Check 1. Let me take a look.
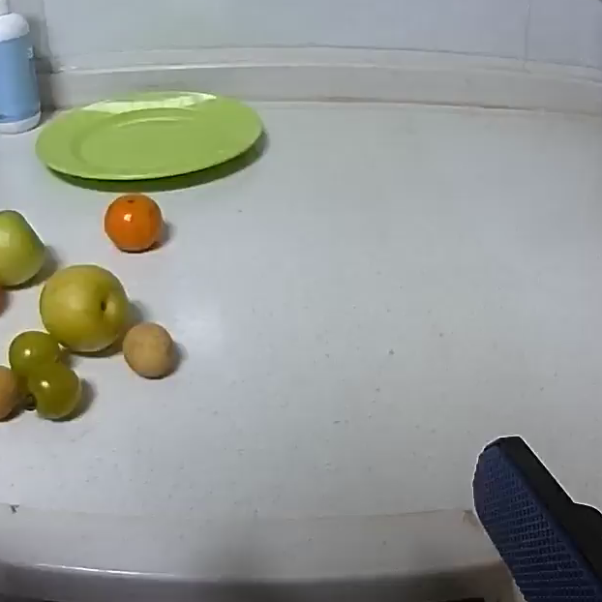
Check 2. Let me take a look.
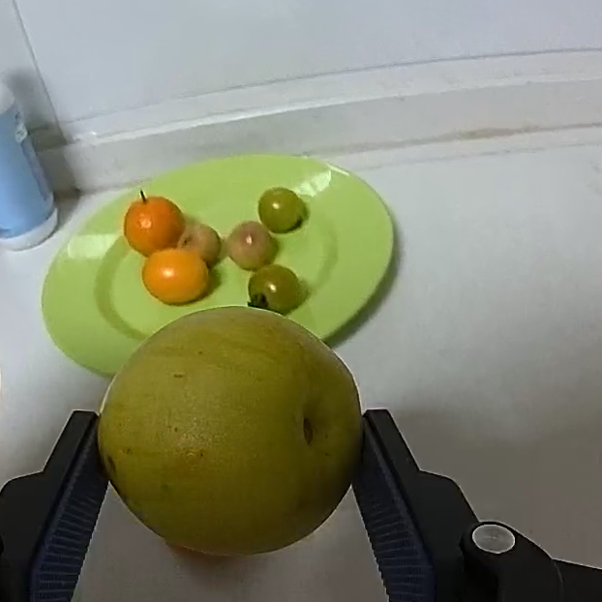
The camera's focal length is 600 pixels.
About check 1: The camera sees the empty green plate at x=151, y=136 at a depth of 59.4 centimetres.
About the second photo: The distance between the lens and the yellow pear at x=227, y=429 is 9.7 centimetres.
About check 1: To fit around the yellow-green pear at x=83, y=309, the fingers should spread 4.8 centimetres.
